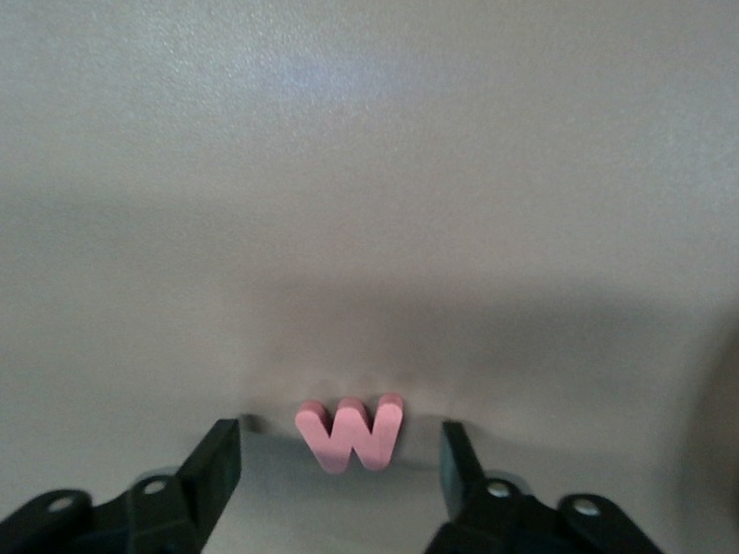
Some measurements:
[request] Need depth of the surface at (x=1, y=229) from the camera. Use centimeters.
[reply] approximately 15.1 centimeters
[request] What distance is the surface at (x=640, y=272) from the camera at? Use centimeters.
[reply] approximately 14.1 centimeters
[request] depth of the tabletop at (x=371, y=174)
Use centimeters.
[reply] approximately 14.1 centimeters
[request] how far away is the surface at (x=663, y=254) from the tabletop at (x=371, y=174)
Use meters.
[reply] approximately 0.095 meters
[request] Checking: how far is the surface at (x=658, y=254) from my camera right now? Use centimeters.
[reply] approximately 13.9 centimeters
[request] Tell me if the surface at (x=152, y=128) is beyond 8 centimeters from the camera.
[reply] yes
